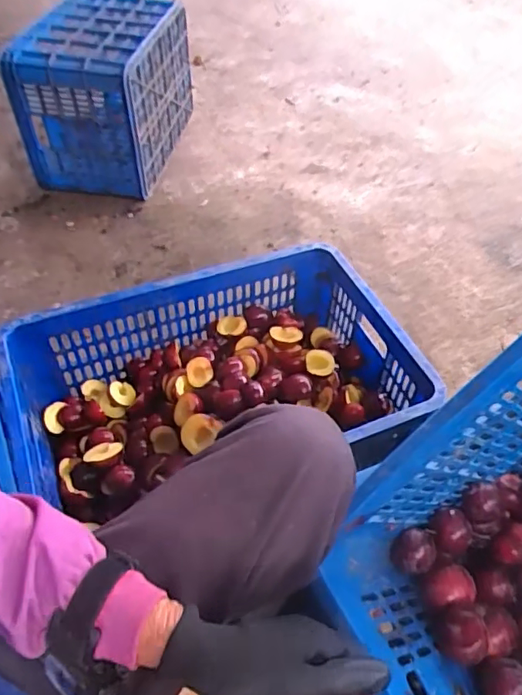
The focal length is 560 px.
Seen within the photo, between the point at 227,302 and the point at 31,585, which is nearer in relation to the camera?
the point at 31,585

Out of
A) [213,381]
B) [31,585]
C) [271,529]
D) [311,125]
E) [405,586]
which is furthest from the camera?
[311,125]

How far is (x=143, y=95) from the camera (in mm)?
1369

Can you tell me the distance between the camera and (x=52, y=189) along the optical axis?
1559 millimetres

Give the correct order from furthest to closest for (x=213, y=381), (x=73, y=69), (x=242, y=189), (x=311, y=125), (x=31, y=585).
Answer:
1. (x=311, y=125)
2. (x=242, y=189)
3. (x=73, y=69)
4. (x=213, y=381)
5. (x=31, y=585)

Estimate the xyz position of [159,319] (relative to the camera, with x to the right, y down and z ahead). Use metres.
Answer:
(-0.162, -0.045, 0.900)

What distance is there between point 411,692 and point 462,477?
0.733 ft

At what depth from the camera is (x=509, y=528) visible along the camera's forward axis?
636 mm

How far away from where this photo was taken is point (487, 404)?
494 millimetres

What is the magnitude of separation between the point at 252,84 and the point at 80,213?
0.977 meters

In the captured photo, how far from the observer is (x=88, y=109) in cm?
136.5

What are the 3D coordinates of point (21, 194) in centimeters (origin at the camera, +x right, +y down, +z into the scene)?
(-65.8, -42.3, 156.2)

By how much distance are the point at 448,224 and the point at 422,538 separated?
1.062m

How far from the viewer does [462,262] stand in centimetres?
137.1

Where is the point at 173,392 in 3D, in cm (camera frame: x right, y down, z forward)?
(-13.5, 7.0, 86.8)

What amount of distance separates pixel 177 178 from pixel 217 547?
4.518 feet

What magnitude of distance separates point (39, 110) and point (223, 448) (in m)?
1.260

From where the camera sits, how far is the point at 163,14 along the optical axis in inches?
60.70

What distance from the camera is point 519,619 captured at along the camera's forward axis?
0.603m

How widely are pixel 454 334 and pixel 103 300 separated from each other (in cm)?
76.6

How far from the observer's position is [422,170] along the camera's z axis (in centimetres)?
166.3

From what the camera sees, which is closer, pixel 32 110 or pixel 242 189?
pixel 32 110

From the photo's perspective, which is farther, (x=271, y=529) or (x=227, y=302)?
(x=227, y=302)
